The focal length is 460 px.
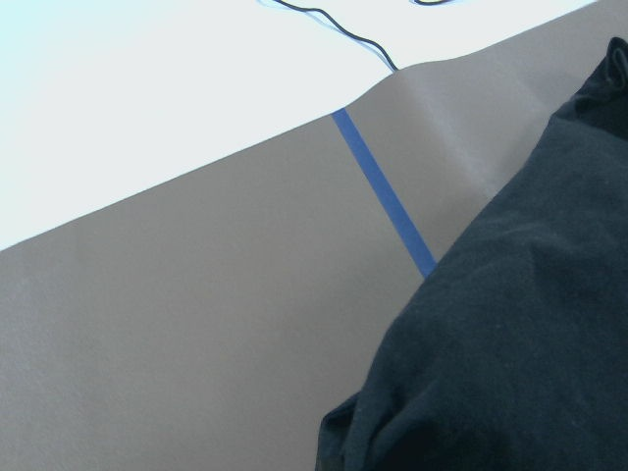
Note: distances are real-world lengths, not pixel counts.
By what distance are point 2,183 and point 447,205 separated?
474 millimetres

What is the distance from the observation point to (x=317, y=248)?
26.5cm

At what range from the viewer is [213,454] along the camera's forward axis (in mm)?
222

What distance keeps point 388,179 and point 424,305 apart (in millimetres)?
113

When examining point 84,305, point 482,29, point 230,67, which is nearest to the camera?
point 84,305

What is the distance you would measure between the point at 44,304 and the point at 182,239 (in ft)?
0.307

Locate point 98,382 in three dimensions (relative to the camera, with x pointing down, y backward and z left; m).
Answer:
(0.079, -0.251, 0.119)

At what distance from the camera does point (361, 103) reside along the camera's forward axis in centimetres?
31.0

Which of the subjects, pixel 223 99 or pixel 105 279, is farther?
pixel 223 99

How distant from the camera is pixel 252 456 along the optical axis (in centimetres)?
21.8

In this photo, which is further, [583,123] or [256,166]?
[256,166]

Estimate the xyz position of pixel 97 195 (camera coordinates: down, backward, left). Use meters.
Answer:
(-0.043, -0.457, 0.217)

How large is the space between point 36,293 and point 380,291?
0.215 meters

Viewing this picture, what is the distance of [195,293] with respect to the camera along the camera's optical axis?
26.6cm

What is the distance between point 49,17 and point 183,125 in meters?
0.340

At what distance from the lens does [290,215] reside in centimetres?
27.9

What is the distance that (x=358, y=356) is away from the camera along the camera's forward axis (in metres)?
0.231

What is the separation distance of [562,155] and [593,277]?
0.077m

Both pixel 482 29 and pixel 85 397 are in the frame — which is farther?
pixel 482 29

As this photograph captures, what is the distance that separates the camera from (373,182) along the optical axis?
0.915 feet

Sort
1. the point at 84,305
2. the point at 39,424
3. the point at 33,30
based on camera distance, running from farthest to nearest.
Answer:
the point at 33,30
the point at 84,305
the point at 39,424

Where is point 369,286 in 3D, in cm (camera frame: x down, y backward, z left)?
(2.6, -24.8, -3.0)

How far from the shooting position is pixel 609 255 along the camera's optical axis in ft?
0.622
